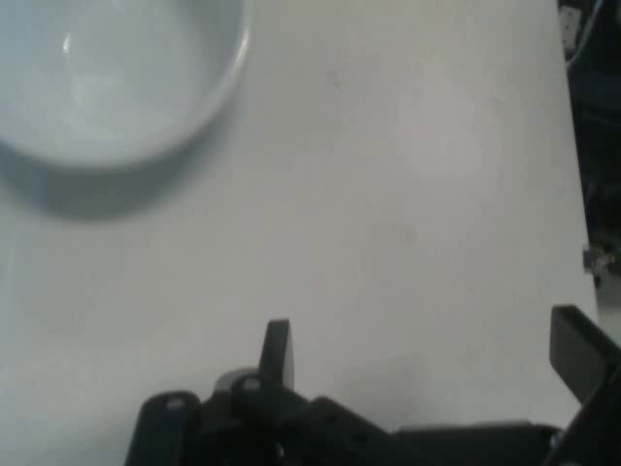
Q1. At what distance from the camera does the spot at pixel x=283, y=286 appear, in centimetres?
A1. Approximately 31.7 centimetres.

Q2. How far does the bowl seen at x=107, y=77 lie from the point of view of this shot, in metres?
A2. Approximately 0.322 metres.

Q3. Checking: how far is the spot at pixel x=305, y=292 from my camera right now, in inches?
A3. Approximately 12.5 inches.

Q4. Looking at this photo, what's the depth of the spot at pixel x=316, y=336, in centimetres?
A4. Approximately 31.5 centimetres.

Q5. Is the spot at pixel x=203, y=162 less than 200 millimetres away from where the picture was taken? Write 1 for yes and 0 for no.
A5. 0

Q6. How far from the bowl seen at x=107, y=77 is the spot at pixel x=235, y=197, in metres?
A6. Approximately 0.095 metres.

